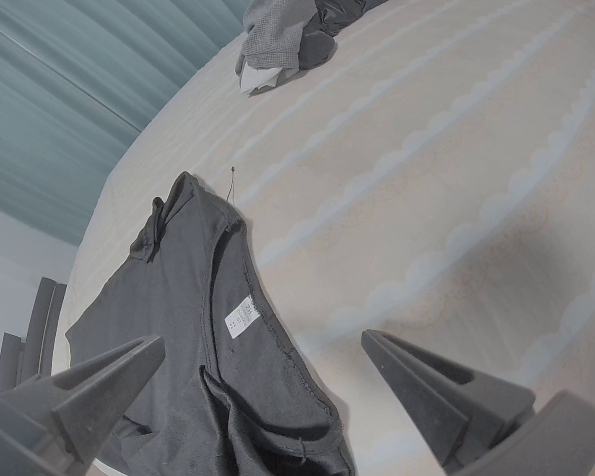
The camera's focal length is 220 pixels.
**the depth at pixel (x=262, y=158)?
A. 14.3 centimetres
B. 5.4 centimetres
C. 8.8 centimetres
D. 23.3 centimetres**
D. 23.3 centimetres

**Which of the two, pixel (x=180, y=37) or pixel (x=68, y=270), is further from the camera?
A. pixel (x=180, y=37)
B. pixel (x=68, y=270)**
B. pixel (x=68, y=270)

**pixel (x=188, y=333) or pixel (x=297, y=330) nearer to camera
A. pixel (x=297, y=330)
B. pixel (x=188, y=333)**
A. pixel (x=297, y=330)

